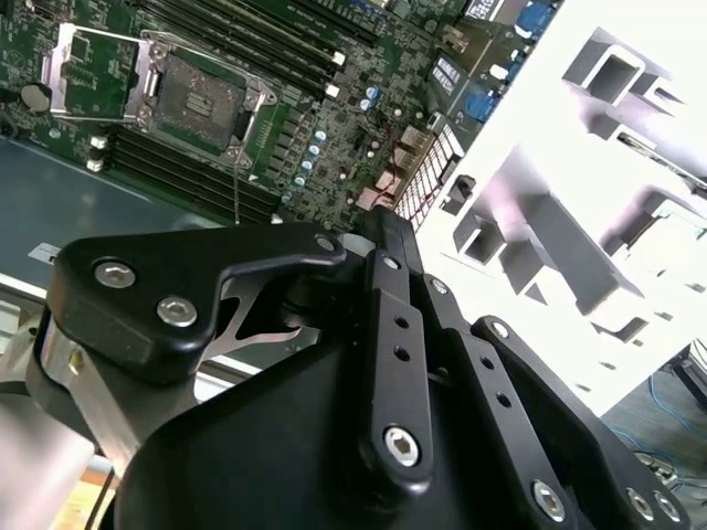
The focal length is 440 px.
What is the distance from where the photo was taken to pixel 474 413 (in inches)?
3.16

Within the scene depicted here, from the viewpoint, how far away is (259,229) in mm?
106

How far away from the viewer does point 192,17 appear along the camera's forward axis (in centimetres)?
29.7

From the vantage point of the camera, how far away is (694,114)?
0.331 meters

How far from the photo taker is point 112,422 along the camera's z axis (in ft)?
0.222

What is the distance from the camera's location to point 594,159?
0.353m

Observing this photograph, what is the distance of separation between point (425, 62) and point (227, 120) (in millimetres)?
153

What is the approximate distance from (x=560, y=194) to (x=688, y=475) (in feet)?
7.294

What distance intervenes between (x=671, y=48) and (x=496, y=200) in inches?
6.22

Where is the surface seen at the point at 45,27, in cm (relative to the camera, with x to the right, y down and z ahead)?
(-21.6, -16.7, 30.6)

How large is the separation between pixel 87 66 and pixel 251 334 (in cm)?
31.7

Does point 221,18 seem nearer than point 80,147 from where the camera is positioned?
Yes

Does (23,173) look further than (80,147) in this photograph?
No

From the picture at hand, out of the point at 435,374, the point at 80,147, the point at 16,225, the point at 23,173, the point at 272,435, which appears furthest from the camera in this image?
the point at 80,147

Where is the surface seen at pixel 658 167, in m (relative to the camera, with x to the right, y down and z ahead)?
(0.251, -0.078, 0.354)

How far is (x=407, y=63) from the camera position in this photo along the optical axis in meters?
0.309

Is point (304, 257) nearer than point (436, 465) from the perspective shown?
No

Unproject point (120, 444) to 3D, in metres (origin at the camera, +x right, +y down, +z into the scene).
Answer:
(-0.035, 0.028, 0.066)

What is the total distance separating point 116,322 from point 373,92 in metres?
0.283

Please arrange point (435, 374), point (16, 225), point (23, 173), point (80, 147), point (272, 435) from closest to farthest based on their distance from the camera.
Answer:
point (272, 435), point (435, 374), point (16, 225), point (23, 173), point (80, 147)

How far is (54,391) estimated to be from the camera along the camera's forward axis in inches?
3.22

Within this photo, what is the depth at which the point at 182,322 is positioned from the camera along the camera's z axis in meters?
0.072

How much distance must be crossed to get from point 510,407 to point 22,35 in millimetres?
398
